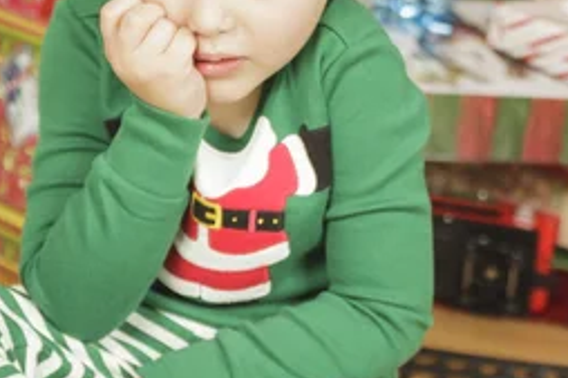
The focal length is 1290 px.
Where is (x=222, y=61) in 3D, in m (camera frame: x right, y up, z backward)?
(-0.04, 0.08, -0.86)

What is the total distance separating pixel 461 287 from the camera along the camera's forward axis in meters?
1.63

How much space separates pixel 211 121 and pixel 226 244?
92 mm

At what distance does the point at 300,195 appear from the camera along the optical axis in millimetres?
941

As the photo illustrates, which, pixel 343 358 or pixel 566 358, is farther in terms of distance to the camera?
pixel 566 358

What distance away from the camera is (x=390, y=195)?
0.92m

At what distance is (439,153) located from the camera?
1546 mm

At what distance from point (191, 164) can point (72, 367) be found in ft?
0.62

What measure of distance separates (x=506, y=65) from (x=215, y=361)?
0.80 m

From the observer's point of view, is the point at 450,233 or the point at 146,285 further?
the point at 450,233

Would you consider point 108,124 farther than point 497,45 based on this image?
No

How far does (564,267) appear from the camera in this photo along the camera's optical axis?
1.74 metres

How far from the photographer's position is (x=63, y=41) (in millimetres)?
981

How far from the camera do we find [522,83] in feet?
5.07

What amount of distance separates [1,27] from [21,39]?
0.04 metres

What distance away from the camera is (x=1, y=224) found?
1533 mm

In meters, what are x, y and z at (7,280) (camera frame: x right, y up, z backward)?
(-0.32, -0.11, -1.55)

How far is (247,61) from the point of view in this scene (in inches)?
33.9

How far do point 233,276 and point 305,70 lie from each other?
16 centimetres

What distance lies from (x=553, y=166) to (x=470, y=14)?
0.84 ft

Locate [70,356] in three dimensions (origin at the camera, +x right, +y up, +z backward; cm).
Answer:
(-15, -12, -97)
